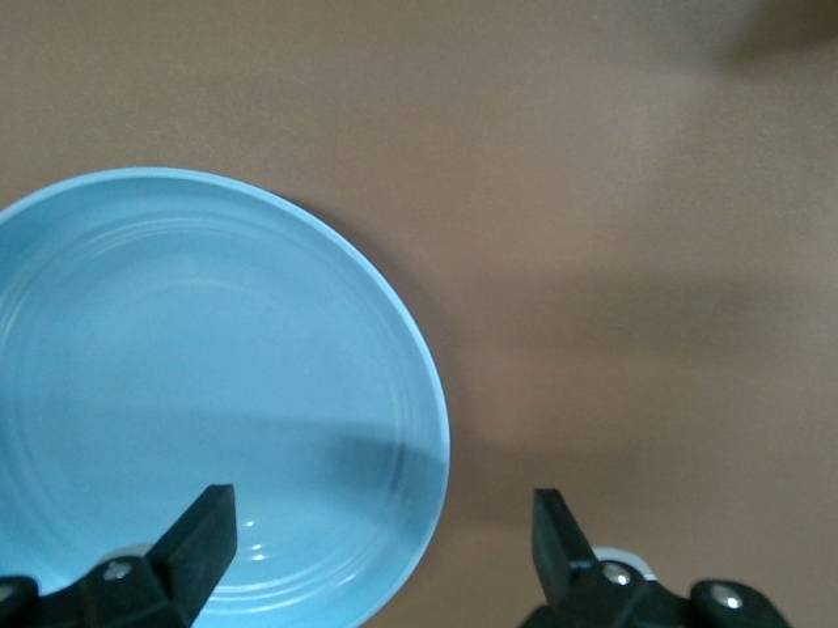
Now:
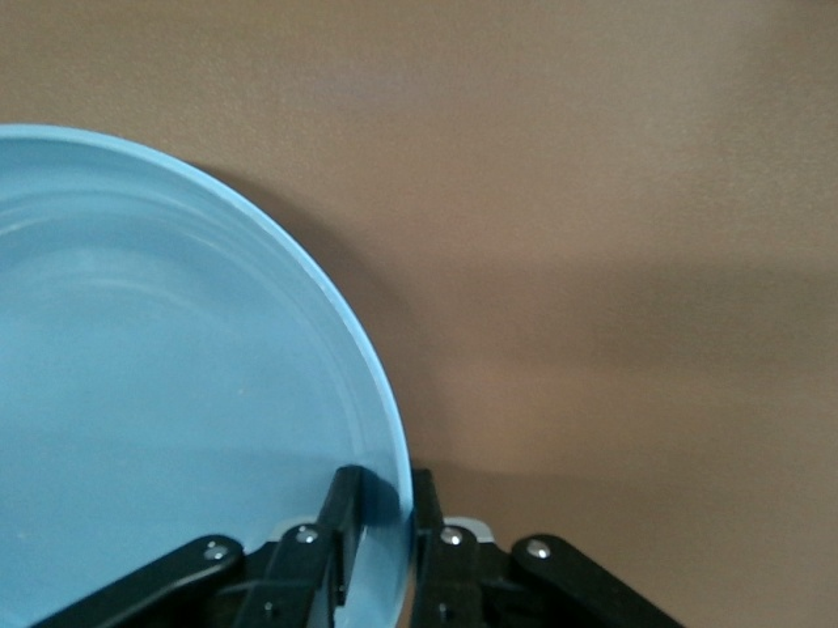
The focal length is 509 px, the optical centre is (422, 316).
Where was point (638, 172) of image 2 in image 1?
[607, 201]
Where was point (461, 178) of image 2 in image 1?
[475, 205]
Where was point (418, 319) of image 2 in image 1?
[441, 312]
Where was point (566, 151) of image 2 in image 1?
[553, 186]
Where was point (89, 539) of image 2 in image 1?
[175, 490]
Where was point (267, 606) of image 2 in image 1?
on the gripper
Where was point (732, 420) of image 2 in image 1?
[678, 388]
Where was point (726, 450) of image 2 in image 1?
[674, 411]
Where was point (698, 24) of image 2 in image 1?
[649, 95]
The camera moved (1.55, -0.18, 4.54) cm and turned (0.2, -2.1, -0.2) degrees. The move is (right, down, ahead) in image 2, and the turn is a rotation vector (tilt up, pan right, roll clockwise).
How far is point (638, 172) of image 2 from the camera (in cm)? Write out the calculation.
Match in image 1: (607, 201)
Lens distortion: small
Without the rotation = (607, 201) rotated by (-0.2, 2.1, 0.2) degrees = (629, 202)
Shift in y = 202 − 172 = 30 px
Pixels from centre = 202 − 316 = -114 px
Depth = (focal length × move down − pixels from centre × move ahead) / shift = (509 × (-0.18) − (-114) × 4.54) / 30 = (-91.62 − (-517.56)) / 30 = 425.94 / 30 = 14.2 cm
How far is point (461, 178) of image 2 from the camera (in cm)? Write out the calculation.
Match in image 1: (475, 205)
Lens distortion: small
Without the rotation = (475, 205) rotated by (-0.2, 2.1, 0.2) degrees = (494, 207)
Shift in x = 494 − 461 = 33 px
Pixels from centre = 494 − 422 = 72 px
Depth = (focal length × move right − pixels from centre × move ahead) / shift = (509 × 1.55 − 72 × 4.54) / 33 = (788.95 − 326.88) / 33 = 462.07 / 33 = 14.0 cm
